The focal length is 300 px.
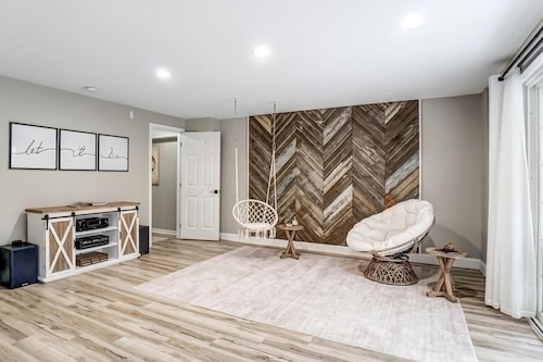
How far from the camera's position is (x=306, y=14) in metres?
2.39

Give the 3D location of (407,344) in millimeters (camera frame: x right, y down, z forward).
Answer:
(1074, 1292, 2444)

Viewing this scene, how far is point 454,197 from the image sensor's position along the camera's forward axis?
483cm

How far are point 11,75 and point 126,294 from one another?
306 centimetres

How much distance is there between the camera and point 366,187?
5.29 metres

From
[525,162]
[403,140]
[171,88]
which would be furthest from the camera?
[403,140]

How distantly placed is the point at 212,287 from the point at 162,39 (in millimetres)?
2725

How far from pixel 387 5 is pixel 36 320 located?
3.93 metres

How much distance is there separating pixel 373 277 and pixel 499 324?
1.39 metres

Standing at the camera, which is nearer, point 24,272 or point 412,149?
point 24,272

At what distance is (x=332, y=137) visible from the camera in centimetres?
556

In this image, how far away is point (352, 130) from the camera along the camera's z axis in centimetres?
542

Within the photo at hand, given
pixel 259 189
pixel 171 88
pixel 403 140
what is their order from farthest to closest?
pixel 259 189
pixel 403 140
pixel 171 88

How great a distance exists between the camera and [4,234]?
363cm

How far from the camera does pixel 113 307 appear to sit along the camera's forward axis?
296cm

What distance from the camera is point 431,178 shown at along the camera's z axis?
4.95 m

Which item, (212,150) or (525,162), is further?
(212,150)

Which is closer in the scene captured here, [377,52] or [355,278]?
[377,52]

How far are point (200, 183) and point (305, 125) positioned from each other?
2502mm

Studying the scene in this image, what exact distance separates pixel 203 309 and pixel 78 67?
305 centimetres

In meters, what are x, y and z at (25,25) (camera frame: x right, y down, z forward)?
(-2.06, -1.30, 2.46)

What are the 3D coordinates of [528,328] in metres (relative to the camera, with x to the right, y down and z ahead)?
(2.22, 1.28, 2.73)

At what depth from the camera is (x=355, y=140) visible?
212 inches
